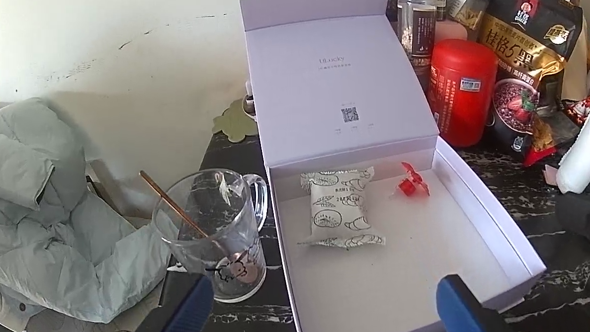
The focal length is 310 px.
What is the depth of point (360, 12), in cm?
41.5
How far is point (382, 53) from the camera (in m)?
0.400
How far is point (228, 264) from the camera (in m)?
0.230
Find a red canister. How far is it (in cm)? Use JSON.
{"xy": [463, 66], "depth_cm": 35.7}
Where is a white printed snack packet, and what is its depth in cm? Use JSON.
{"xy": [339, 223], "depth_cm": 30.2}
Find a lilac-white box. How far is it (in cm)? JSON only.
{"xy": [336, 89], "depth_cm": 37.5}
